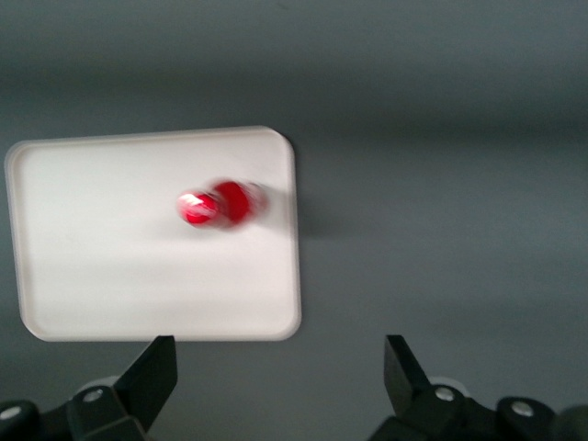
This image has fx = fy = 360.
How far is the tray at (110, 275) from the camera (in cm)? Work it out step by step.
True size ≈ 37.9 cm
Opposite edges: (14, 249), (297, 231)
Apparent size = √((297 − 14)² + (249 − 231)²) = 284 px
Depth = focal length × true size ÷ apparent size = 360 × 37.9 ÷ 284 = 48.0 cm
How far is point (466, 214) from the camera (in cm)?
43.2
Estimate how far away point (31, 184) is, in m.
0.458
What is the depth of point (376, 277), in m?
0.446
